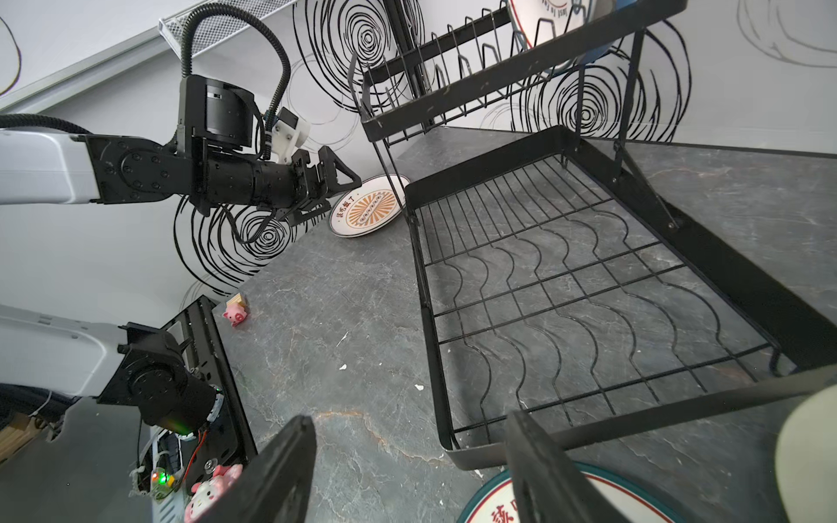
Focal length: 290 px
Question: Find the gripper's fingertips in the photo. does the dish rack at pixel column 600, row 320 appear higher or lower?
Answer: higher

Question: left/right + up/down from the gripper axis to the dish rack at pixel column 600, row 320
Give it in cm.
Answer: 19.8 cm right; 9.8 cm down

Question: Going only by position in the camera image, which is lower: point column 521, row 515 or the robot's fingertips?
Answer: point column 521, row 515

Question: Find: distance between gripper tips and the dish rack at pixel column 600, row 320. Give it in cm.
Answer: about 28.3 cm

